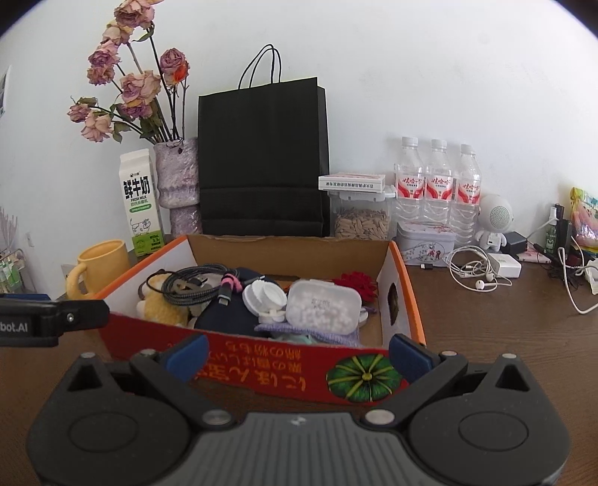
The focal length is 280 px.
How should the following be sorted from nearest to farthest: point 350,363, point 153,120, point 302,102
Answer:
point 350,363 → point 302,102 → point 153,120

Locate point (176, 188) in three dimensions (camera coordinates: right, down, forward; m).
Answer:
(-0.257, -0.169, 0.524)

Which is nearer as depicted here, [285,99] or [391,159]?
[285,99]

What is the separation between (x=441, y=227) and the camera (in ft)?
1.521

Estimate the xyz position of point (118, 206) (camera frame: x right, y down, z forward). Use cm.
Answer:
(-57.2, -20.1, 72.5)

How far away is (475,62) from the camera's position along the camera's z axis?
37.4cm

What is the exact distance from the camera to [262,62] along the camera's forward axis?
1.559 feet

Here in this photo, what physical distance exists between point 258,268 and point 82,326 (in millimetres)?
310

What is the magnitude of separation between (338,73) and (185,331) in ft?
1.806

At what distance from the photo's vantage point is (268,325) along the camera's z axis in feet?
0.759

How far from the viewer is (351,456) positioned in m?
0.044

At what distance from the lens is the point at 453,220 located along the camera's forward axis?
19.55 inches

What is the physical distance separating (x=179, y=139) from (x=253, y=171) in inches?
7.20

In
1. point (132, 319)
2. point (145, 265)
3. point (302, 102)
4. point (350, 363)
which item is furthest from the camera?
point (302, 102)

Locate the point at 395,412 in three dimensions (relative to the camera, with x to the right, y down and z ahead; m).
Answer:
(0.023, 0.034, 0.058)

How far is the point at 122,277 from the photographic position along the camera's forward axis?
29.1 centimetres

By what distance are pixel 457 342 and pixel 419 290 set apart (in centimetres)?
12.2

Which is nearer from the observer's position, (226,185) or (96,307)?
(96,307)

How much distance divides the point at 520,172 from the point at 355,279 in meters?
0.495

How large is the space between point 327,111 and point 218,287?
1.436 ft

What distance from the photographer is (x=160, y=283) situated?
0.303 m

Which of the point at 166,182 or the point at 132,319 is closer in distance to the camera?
the point at 132,319

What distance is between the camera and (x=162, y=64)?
0.349 m
